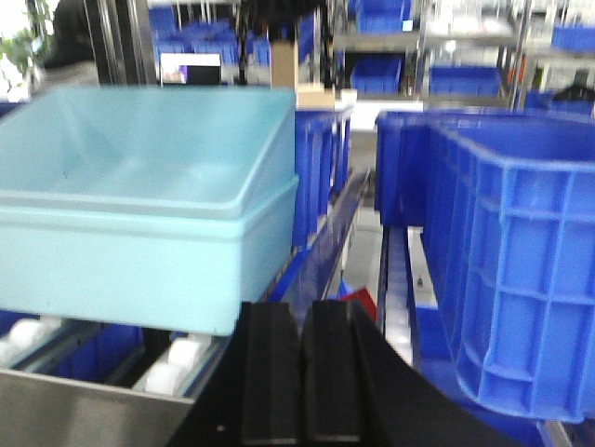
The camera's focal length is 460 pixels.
Find out if the bins at pixel (140,214) is farther than 62 cm from the camera Answer: no
Let me know whether point (80,188) is farther from the camera than 110 cm. Answer: no
Am I right that point (164,404) is closer to the camera than point (270,162), or not? Answer: yes
how far the bins at pixel (140,214) from point (270,162) Answer: 13.1 cm
What distance separates point (165,167) from the camera? Answer: 60.3 cm
Which is further into the scene, point (18,131) or point (167,172)? Answer: point (167,172)
How far from the camera would you say point (565,291) is? Answer: 28.0 cm
